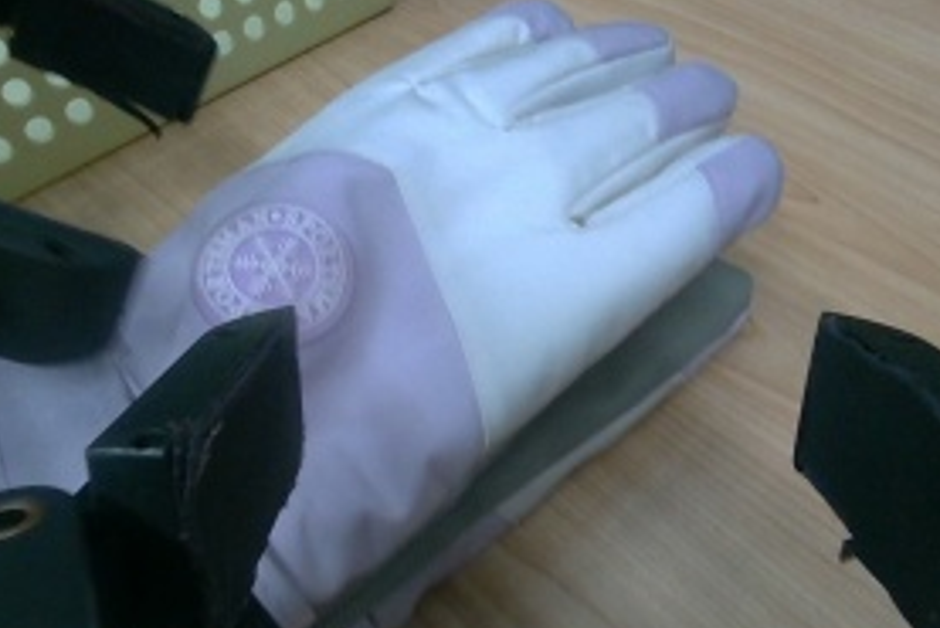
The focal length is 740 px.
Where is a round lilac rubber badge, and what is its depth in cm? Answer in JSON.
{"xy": [269, 266], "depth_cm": 13.6}
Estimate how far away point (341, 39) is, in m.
0.325
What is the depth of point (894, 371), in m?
0.079
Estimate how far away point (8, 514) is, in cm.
6.3
